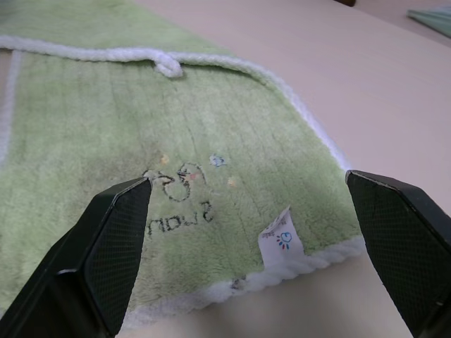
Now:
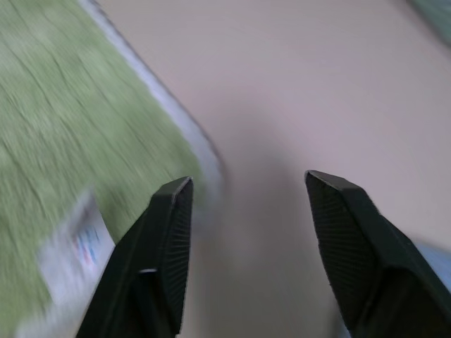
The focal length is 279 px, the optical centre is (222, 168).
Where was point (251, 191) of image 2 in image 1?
hidden
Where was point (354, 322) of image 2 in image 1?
on the gripper
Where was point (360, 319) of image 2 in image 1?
on the gripper
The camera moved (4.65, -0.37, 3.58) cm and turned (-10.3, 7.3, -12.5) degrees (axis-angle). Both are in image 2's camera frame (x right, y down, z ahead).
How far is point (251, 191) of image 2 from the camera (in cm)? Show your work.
Match in image 1: hidden, so can't triangulate
Estimated depth ~ 14.5 cm
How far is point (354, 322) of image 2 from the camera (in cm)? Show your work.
Match in image 1: it moves with the camera, so can't triangulate
Estimated depth ~ 6.8 cm
